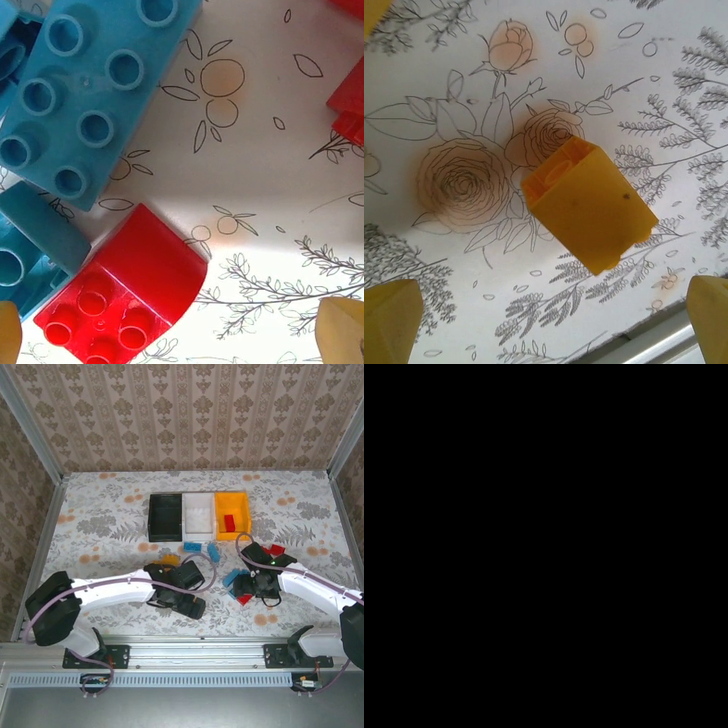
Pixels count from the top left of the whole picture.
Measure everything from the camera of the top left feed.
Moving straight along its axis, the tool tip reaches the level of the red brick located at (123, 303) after 1.4 centimeters.
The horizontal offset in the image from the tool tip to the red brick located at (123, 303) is 1.4 centimeters left.
